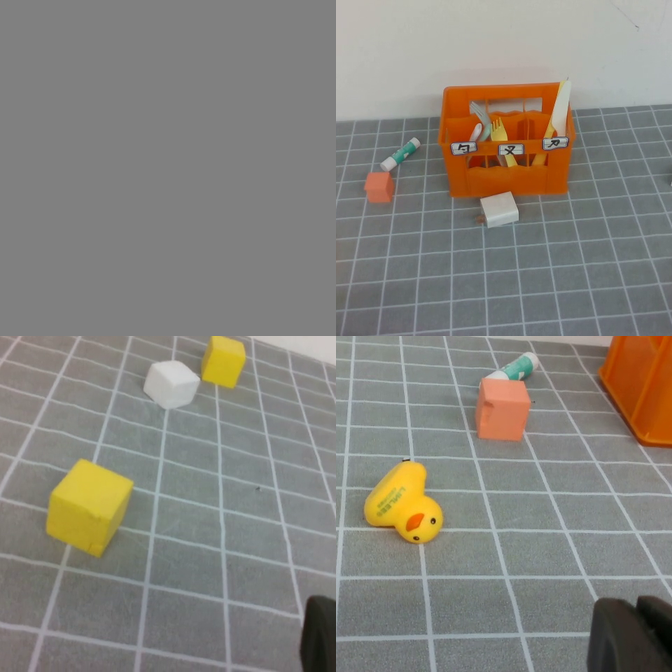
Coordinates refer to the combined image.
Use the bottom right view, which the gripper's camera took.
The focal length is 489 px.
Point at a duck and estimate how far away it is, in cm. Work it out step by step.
Location: (403, 505)
Edge pixels: (376, 485), (442, 515)
Span in pixels = √((442 - 376)² + (515 - 485)²) = 72 px
True span ≈ 4.5 cm
Distance from the camera = focal length × true span / span in pixels = 489 × 4.5 / 72 = 30.6 cm
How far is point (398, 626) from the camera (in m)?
0.261
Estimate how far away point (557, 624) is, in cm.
27.4
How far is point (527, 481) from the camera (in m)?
0.375
